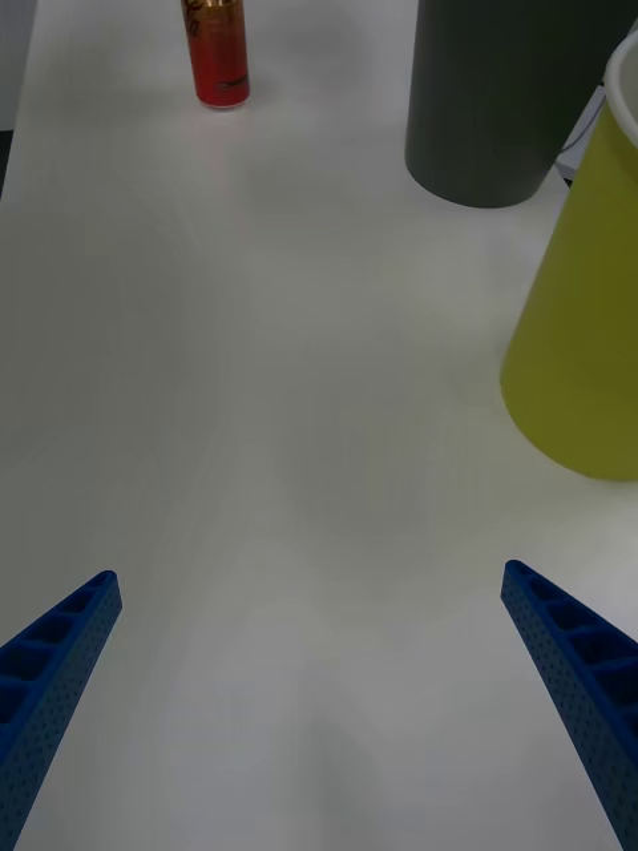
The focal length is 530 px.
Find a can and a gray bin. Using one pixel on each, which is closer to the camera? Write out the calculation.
Can: at (221, 53), depth ~ 55.0 cm
Gray bin: at (491, 108), depth ~ 45.4 cm
Compare the depths: 45.4 < 55.0
Closer: gray bin
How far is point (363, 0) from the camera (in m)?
0.746
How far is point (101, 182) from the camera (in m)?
0.522
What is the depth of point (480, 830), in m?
0.287
